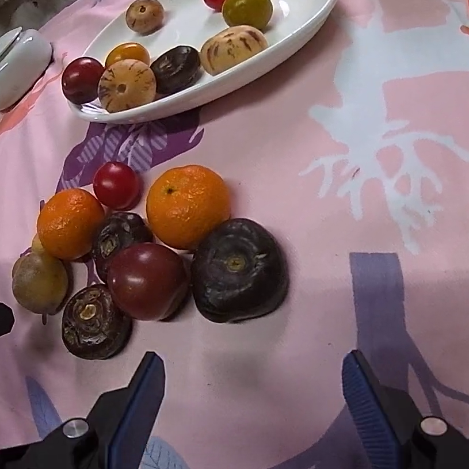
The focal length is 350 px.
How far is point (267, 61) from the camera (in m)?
0.19
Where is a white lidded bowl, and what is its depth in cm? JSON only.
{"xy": [12, 67], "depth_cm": 35.0}
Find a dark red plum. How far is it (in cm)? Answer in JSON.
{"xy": [146, 281], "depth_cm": 15.8}
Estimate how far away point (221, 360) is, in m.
0.17
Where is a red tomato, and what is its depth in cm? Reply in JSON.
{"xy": [115, 184], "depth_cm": 20.6}
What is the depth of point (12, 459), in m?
0.06
